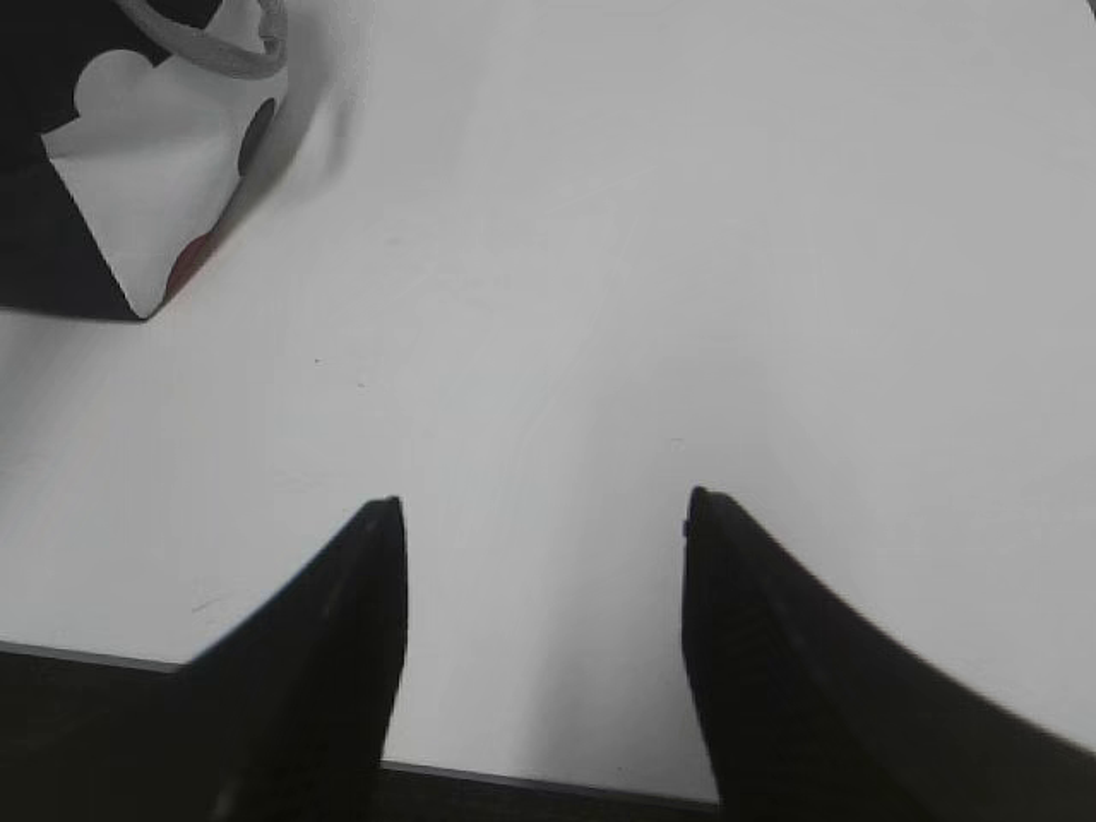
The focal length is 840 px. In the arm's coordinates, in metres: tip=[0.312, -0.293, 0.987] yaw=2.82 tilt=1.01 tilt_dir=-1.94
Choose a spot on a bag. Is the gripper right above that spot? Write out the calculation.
Bag: pixel (134, 119)
Spot straight below the gripper: (492, 787)
Gap right in the image: about -0.173 m
Gap up in the image: about 0.279 m
Image right, in the arm's axes = (cos(yaw), sin(yaw)) = (cos(2.82), sin(2.82)) = (-0.949, 0.316)
Image up, in the arm's axes = (-sin(yaw), cos(yaw)) = (-0.316, -0.949)
Move = gap right * image right + gap up * image up = -0.173 * (-0.949, 0.316) + 0.279 * (-0.316, -0.949) = (0.076, -0.319) m
Goal = tip + move = (0.312, -0.293) + (0.076, -0.319) = (0.388, -0.612) m
Distance to move = sqrt(0.076^2 + (-0.319)^2) = 0.328 m
Lined up (within 0.02 m)? 0.328 >= 0.02, so no
